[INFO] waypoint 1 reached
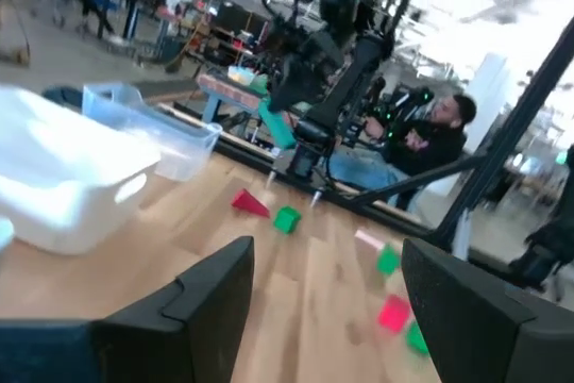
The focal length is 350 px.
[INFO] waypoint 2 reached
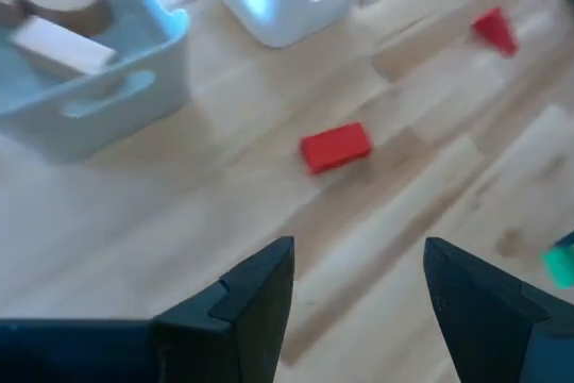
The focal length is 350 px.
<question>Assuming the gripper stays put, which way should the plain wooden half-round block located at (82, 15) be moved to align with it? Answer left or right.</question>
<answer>Right</answer>
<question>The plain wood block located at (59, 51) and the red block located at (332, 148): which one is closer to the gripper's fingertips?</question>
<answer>The red block</answer>
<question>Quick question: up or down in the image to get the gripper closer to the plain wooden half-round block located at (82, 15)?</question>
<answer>Up</answer>
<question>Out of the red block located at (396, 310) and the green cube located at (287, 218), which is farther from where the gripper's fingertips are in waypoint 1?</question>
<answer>The green cube</answer>
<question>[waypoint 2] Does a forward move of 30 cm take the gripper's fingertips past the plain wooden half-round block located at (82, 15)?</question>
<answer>Yes</answer>
